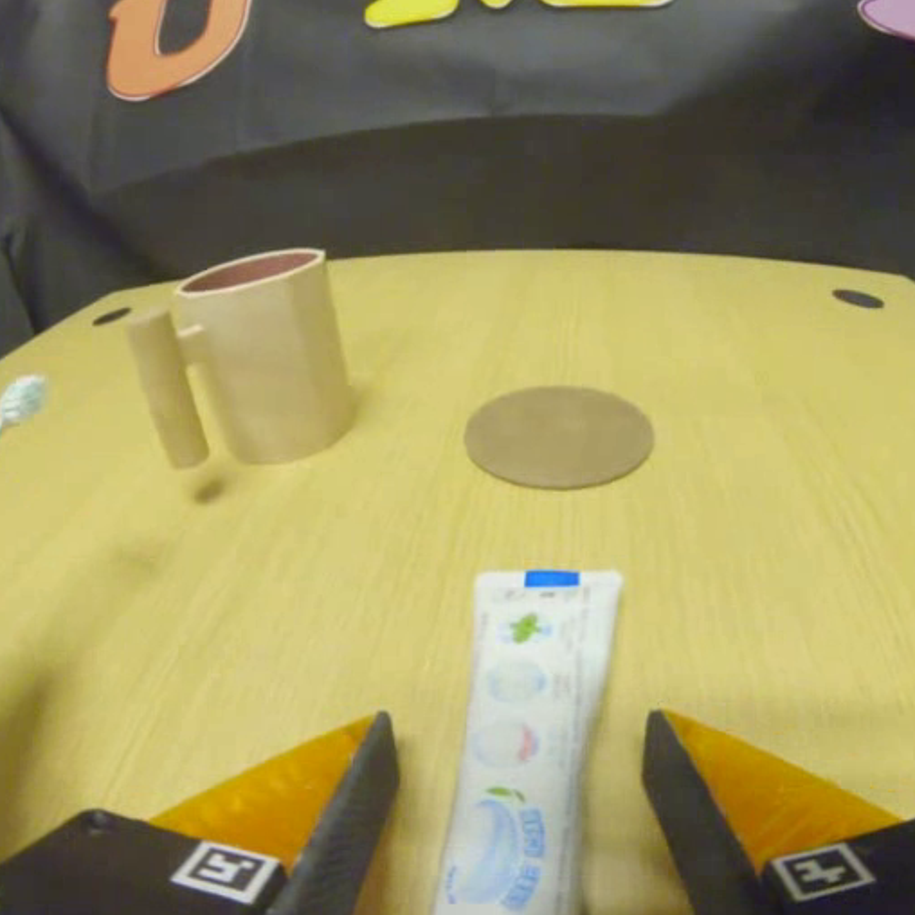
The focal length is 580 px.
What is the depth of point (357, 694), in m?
0.165
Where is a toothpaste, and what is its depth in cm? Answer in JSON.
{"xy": [514, 791], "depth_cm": 12.6}
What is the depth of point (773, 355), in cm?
36.9
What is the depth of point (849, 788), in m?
0.126
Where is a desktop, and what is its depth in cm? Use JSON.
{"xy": [903, 530], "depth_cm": 21.7}
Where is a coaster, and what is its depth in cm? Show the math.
Pixel: (559, 436)
Endpoints: (463, 438), (654, 438)
Size in the image = 654 − 463 = 191 px
Actual size ≈ 9.4 cm
Distance = focal length × actual size ÷ size in the image = 580 × 9.4 ÷ 191 = 28.5 cm
